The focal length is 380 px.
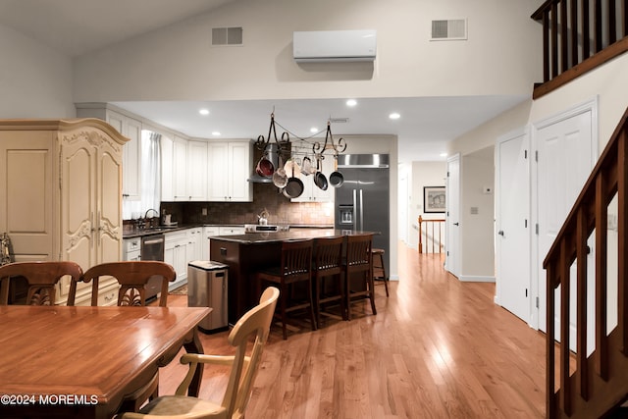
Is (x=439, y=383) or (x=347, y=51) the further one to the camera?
(x=347, y=51)

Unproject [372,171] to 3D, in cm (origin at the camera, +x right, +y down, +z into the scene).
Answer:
(101, -66, 647)

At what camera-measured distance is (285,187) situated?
4.69 metres

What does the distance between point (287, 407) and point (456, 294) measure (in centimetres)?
375

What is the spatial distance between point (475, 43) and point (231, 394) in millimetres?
4283

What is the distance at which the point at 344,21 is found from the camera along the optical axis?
168 inches

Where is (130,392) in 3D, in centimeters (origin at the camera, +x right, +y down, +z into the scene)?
(-59, 59, 121)

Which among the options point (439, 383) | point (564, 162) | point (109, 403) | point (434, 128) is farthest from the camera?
point (434, 128)

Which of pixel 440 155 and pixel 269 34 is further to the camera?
pixel 440 155

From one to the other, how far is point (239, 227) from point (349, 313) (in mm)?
3107

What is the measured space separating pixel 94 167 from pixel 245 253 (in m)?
1.67

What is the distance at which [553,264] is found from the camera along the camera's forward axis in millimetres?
2023

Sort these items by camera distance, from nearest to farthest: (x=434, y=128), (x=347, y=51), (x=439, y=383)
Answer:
1. (x=439, y=383)
2. (x=347, y=51)
3. (x=434, y=128)

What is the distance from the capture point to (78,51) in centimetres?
427

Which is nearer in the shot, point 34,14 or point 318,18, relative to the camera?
point 34,14

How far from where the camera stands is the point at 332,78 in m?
4.21

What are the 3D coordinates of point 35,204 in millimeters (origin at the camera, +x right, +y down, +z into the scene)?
(-2336, -41, 3152)

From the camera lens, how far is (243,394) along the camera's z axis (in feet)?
4.67

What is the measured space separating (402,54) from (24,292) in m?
4.25

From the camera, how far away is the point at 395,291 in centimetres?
559

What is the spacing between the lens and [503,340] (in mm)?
3611

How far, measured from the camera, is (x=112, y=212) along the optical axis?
3830mm

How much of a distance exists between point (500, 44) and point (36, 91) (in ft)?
16.2
